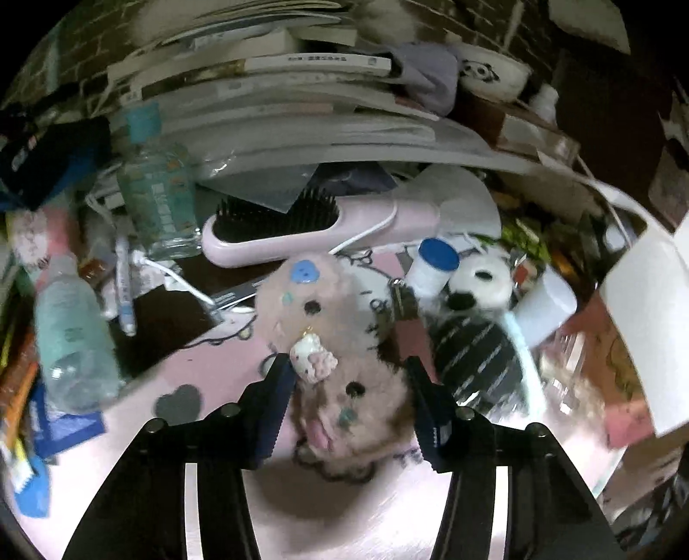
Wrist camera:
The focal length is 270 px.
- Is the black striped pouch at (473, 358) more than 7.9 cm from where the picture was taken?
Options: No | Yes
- Yes
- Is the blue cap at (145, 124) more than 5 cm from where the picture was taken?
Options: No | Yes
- Yes
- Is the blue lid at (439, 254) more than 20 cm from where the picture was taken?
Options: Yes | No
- No
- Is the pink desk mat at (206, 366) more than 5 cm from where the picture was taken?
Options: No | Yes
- Yes
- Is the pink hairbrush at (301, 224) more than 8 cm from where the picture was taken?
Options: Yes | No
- Yes
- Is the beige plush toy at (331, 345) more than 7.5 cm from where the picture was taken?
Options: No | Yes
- Yes
